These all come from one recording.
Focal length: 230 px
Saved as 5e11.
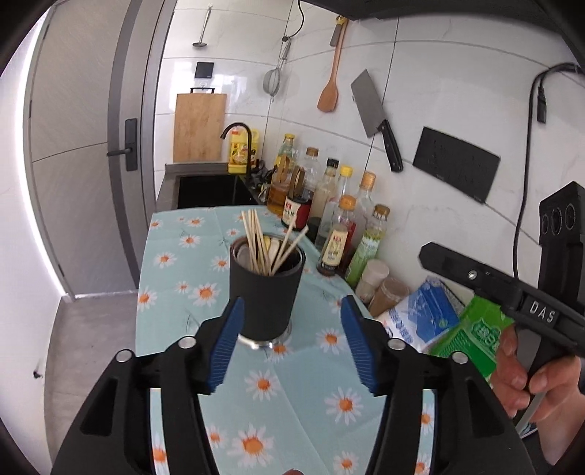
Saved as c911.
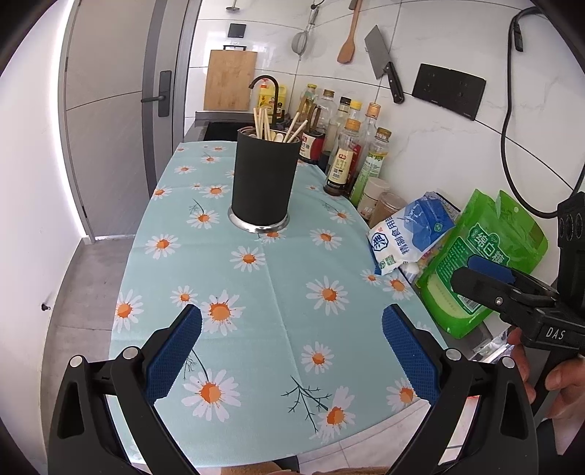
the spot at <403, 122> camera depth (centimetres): 42
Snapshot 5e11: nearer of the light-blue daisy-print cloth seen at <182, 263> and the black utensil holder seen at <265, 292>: black utensil holder
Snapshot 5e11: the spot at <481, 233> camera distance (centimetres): 29
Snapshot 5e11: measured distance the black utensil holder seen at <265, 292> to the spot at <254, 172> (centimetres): 92
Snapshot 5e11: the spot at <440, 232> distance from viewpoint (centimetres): 37
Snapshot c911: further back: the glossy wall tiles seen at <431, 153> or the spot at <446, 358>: glossy wall tiles seen at <431, 153>
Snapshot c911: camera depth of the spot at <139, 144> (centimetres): 104
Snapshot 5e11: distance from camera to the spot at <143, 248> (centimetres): 120
